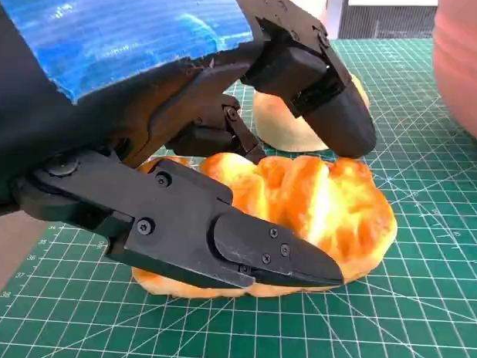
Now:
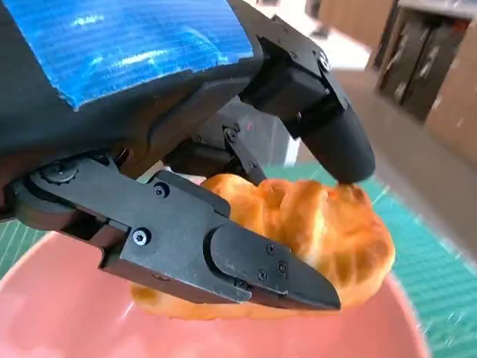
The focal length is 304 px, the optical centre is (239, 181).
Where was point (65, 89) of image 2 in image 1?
moved
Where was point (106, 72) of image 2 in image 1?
moved
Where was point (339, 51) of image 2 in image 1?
out of view
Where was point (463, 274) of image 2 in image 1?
out of view
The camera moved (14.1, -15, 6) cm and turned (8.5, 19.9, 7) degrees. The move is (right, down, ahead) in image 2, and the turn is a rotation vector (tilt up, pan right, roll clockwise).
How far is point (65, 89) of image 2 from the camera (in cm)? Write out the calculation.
Match in image 1: it moved, so can't triangulate
Depth ≈ 5.3 cm
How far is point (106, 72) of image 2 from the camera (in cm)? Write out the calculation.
Match in image 1: it moved, so can't triangulate
Depth ≈ 5.5 cm
